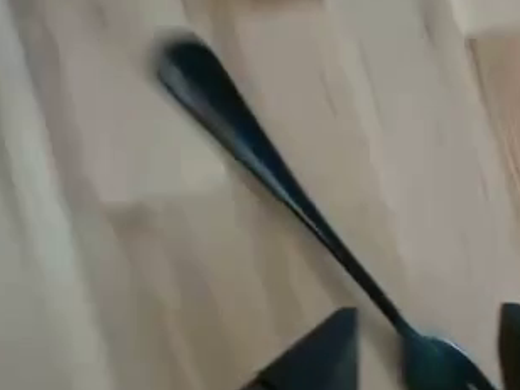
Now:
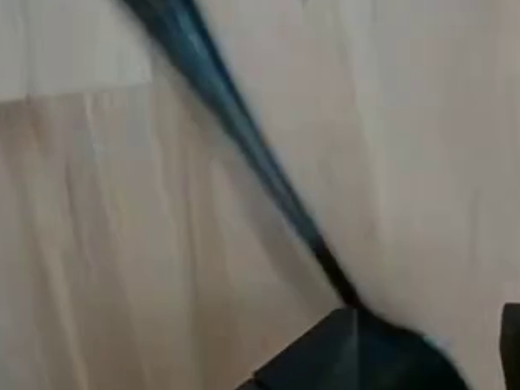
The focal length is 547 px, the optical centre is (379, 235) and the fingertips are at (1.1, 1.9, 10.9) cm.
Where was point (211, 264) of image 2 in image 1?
[290, 309]
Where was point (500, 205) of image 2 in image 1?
[482, 239]
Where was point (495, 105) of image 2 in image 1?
[468, 170]
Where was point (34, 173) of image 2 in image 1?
[146, 255]
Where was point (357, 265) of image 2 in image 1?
[395, 295]
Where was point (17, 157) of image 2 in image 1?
[132, 245]
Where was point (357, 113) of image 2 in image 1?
[379, 188]
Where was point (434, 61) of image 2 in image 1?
[425, 144]
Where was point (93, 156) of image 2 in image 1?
[193, 240]
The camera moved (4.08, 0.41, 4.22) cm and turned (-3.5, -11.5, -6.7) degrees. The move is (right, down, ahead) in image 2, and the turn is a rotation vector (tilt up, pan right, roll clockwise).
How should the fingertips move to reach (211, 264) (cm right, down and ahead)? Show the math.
Match in image 1: (290, 309)
Lens distortion: small
Without the rotation = (290, 309) rotated by (3.5, 11.5, 6.7) degrees = (395, 270)
Disparity in x = 395 - 211 = 184 px
Pixels from centre = 395 - 379 = 16 px
Depth = (focal length * move right - pixels from centre * move ahead) / disparity = (547 * 4.08 - 16 * 4.22) / 184 = (2231.76 - 67.52) / 184 = 2164.24 / 184 = 11.8 cm
Right of the camera = (x - centre x) * depth / focal length = (211 - 379) * 11.8 / 547 = -3.6 cm
Down from the camera = (y - centre y) * depth / focal length = (264 - 235) * 11.8 / 547 = 0.6 cm
From the fingertips = (right, down, depth) - fingertips = (-3.6, 0.6, 11.8) - (1.1, 1.9, 10.9) = (-4.7, -1.3, 0.9) cm
Is that point where the fingertips would close? maybe
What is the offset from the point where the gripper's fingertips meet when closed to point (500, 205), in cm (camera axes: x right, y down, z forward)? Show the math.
Match in image 1: (482, 239)
Lens distortion: small
Without the rotation = (482, 239) rotated by (3.5, 11.5, 6.7) degrees = (602, 224)
Disparity in x = 602 - 500 = 102 px
Pixels from centre = 602 - 379 = 223 px
Depth = (focal length * move right - pixels from centre * move ahead) / disparity = (547 * 4.08 - 223 * 4.22) / 102 = (2231.76 - 941.06) / 102 = 1290.7 / 102 = 12.7 cm
Right of the camera = (x - centre x) * depth / focal length = (500 - 379) * 12.7 / 547 = 2.8 cm
Down from the camera = (y - centre y) * depth / focal length = (205 - 235) * 12.7 / 547 = -0.7 cm
From the fingertips = (right, down, depth) - fingertips = (2.8, -0.7, 12.7) - (1.1, 1.9, 10.9) = (1.7, -2.6, 1.8) cm
Is that point where the fingertips would close? no
